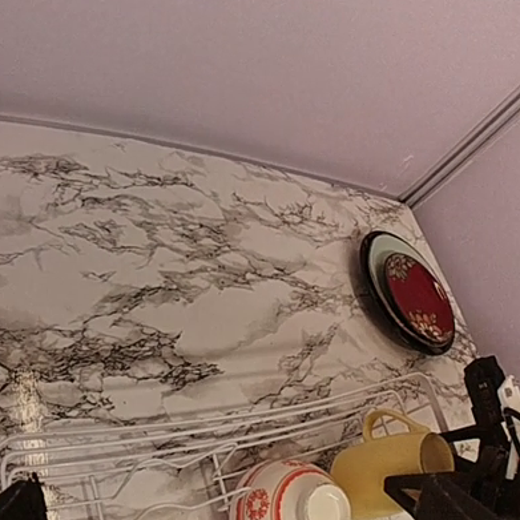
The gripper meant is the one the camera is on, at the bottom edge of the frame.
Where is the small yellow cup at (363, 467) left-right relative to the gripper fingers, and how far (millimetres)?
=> right: 122 mm
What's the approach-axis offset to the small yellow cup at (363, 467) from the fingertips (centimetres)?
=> 19.7 cm
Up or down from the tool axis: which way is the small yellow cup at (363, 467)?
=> down
